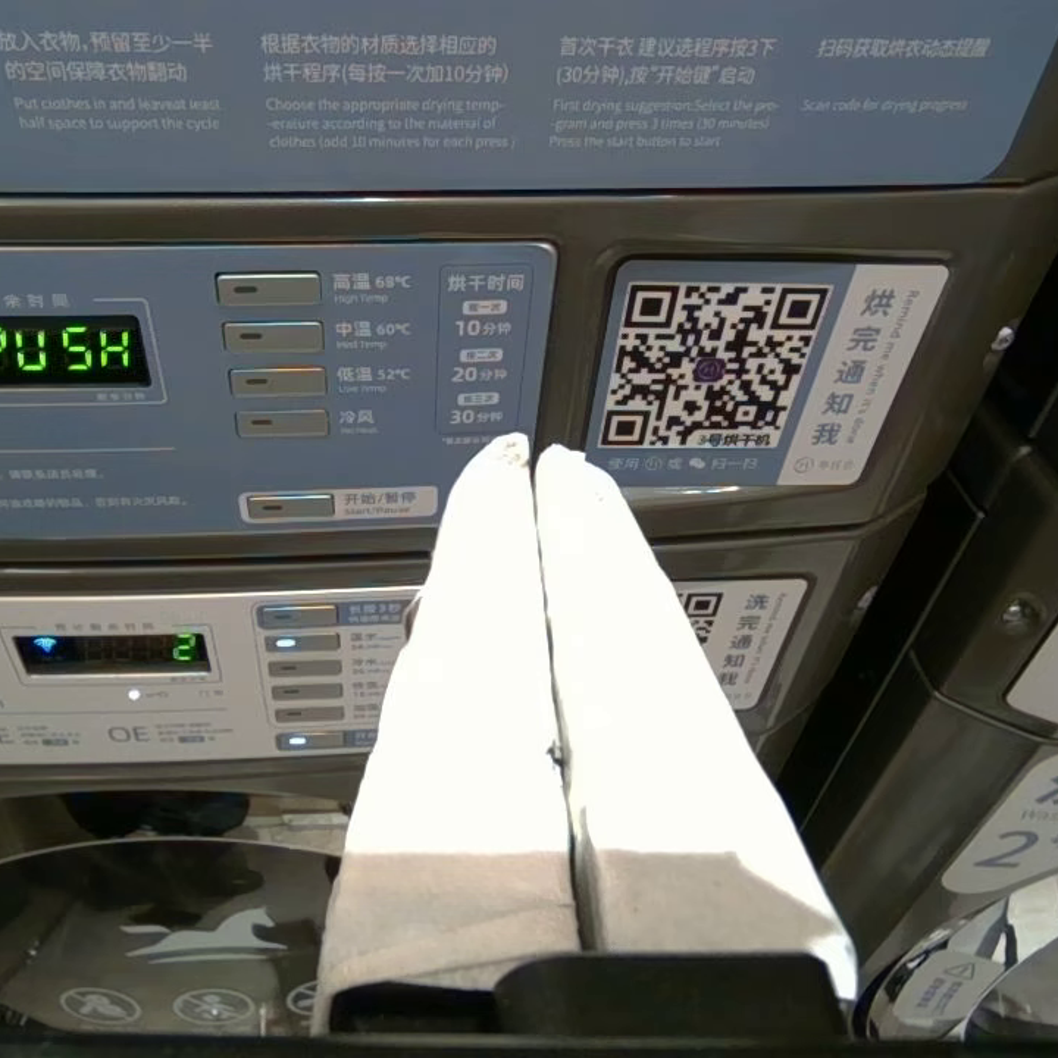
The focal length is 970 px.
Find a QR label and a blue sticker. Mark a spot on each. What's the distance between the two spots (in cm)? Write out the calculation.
QR label: pixel (713, 350), depth: about 29.3 cm
Blue sticker: pixel (184, 97), depth: about 22.3 cm
Gap across the image: about 14.9 cm
Depth gap = 29.3 - 22.3 = 7.0 cm
Straight-line distance = sqrt(gap across the image^2 + depth gap^2) = sqrt(14.9^2 + 7.0^2) = 16.5 cm
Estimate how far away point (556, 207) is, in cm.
25.0
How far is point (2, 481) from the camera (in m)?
0.298
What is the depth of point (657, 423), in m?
0.312
